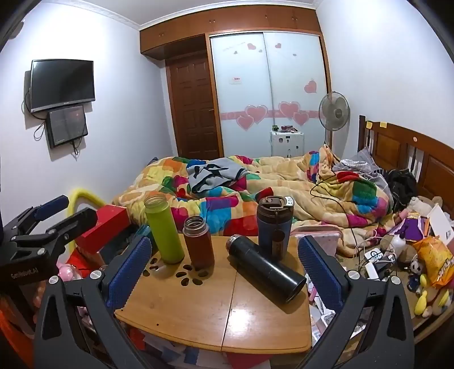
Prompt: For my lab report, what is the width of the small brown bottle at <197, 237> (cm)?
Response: 5.9 centimeters

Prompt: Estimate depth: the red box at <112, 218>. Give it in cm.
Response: 66.3 centimeters

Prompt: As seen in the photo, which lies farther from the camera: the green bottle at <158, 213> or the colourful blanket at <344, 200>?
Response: the colourful blanket

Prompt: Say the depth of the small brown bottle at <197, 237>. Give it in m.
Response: 0.367 meters

